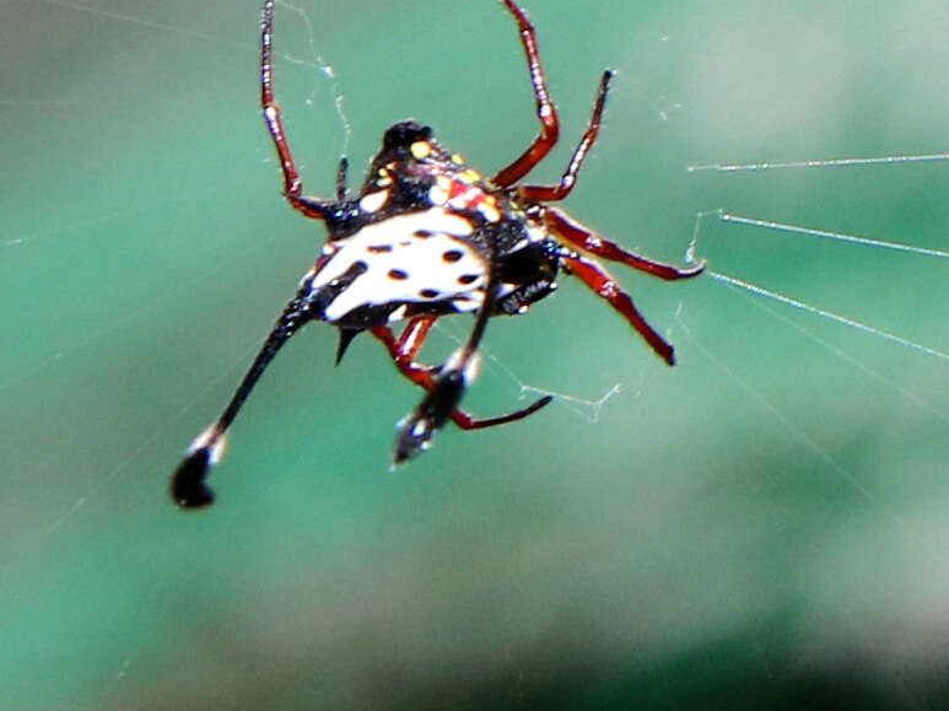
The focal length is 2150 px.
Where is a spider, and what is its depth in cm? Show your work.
Position in the image: (435, 260)
Opposite edges: (172, 475), (607, 96)
Size in pixels = √((607 - 172)² + (475 - 96)²) = 577 px
Real size ≈ 2.0 cm
Distance from the camera = focal length · real size / size in pixels = 2150 · 2.0 / 577 = 7.5 cm
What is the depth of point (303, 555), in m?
0.09
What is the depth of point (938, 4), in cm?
8.3
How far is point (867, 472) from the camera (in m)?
0.08
